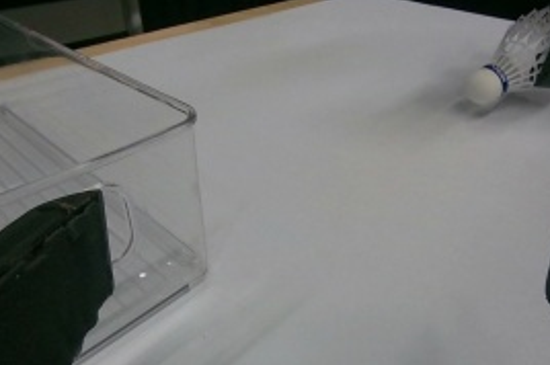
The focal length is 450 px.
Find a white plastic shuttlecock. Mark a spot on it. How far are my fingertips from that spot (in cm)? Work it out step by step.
Where the fingertips would meet: at (325, 222), depth ≈ 11.4 cm
White plastic shuttlecock: at (512, 70), depth ≈ 32.2 cm
Forward = object depth - fingertip depth = 32.2 - 11.4 = 20.8 cm
Right of the fingertips ≈ 15.3 cm
Down from the fingertips ≈ -9.6 cm
Distance = √(forward² + right² + down²) = √(20.8² + 15.3² + (-9.6)²) = 27.5 cm
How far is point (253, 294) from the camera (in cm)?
19.3
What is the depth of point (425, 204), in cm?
24.9
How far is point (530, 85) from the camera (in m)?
0.333
